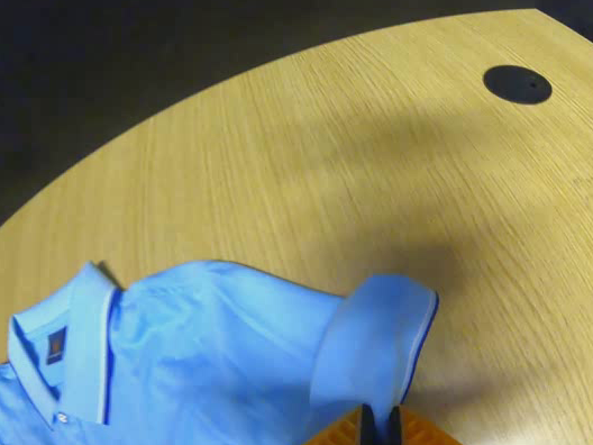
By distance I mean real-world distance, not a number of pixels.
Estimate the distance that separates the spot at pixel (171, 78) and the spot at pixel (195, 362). 25.4 cm.
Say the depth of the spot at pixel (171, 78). 28.1 cm.
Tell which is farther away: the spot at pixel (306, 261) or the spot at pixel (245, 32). The spot at pixel (245, 32).
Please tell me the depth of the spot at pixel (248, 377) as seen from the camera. 17.0 cm.
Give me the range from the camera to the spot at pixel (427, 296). 15.3 cm.
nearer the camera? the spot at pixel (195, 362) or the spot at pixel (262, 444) The spot at pixel (262, 444).
